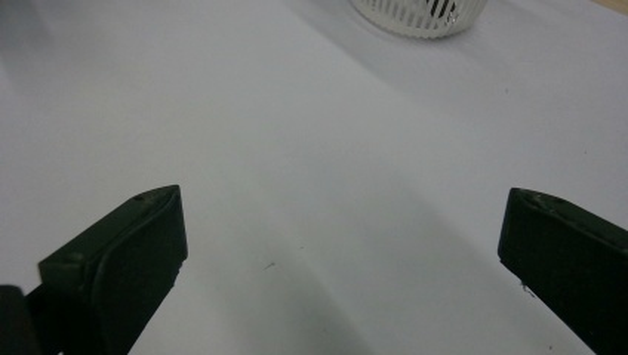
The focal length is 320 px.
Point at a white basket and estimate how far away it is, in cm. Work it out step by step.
Location: (424, 18)
Edges: (368, 19), (474, 19)
Size in pixels = 474 - 368 = 106 px
Physical size ≈ 8.6 cm
Distance = focal length * physical size / size in pixels = 320 * 8.6 / 106 = 26.0 cm
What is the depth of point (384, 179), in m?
0.198
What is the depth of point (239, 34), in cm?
27.3
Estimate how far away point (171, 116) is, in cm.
22.5
